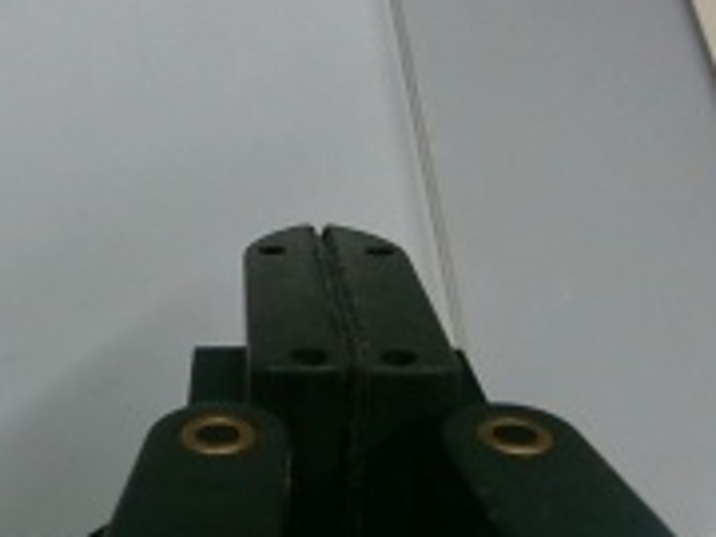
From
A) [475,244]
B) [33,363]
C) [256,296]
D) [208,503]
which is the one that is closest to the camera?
[208,503]

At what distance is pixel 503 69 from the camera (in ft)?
0.597

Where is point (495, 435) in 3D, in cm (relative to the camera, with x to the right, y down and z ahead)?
(1.2, 1.5, 8.0)

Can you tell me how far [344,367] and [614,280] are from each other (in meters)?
0.091

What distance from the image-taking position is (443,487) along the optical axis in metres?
0.079

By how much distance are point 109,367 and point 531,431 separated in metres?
0.078

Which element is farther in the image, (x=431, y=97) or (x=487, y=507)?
(x=431, y=97)

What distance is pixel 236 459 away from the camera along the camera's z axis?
0.241 feet

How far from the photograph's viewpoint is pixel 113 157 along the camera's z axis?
15.3cm

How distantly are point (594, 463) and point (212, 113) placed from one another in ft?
0.358

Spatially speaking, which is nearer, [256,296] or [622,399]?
[256,296]

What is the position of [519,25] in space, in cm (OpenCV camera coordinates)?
(3.3, -5.0, 18.8)

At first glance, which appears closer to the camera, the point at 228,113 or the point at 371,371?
the point at 371,371

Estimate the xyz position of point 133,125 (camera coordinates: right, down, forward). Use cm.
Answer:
(-4.1, -2.6, 15.7)

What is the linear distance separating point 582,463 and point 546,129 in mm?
112

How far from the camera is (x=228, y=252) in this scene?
0.489 feet

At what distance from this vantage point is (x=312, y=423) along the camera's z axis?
0.279 feet

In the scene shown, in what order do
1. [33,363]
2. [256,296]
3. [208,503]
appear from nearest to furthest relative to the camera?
[208,503], [256,296], [33,363]

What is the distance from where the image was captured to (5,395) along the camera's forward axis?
0.422ft

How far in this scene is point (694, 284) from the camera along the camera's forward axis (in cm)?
16.6

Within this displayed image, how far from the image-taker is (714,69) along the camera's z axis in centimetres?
19.4

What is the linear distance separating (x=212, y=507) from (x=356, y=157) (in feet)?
0.347

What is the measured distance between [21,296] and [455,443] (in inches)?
3.46
